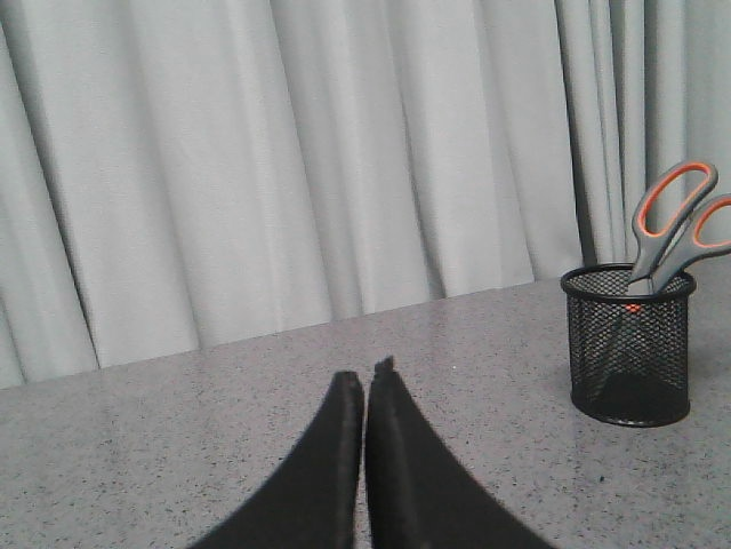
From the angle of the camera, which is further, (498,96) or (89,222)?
(498,96)

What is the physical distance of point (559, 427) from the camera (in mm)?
410

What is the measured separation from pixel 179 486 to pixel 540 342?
35.5 cm

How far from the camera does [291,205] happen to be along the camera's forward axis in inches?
25.37

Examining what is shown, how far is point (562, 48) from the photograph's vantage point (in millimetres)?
753

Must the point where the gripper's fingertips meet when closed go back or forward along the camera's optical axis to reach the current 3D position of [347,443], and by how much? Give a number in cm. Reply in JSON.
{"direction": "back", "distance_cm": 3.2}

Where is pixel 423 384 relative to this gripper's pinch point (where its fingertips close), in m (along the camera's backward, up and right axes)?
(-0.384, -0.085, 0.051)

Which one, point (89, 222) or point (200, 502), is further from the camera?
point (89, 222)

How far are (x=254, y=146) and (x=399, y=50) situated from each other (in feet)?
0.716

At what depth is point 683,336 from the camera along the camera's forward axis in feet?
1.306

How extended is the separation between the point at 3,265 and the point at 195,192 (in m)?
0.203

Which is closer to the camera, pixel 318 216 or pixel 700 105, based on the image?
pixel 318 216

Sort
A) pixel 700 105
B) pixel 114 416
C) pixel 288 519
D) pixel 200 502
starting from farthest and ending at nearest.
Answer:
pixel 700 105 > pixel 114 416 > pixel 200 502 > pixel 288 519

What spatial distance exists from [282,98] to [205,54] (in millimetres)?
94

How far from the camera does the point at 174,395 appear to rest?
533 mm

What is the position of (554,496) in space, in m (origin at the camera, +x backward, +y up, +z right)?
(-0.338, -0.146, 0.112)

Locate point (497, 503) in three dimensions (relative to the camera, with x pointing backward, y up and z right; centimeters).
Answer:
(-7.1, -3.1, 1.6)

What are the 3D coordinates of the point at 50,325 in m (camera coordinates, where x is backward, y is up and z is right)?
(-0.594, -0.077, -0.330)

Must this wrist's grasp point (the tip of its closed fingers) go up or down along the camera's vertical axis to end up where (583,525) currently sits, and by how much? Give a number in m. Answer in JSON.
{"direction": "down", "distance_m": 0.117}

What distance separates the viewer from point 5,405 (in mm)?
554

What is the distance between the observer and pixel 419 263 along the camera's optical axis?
0.724 metres

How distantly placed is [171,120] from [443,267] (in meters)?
0.376

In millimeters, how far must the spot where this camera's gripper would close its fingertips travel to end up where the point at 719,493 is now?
309

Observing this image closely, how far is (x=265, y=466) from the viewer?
1.324ft

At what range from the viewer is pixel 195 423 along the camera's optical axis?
1.559 ft

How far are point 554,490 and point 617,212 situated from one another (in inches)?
21.98

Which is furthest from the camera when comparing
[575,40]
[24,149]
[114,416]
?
[575,40]
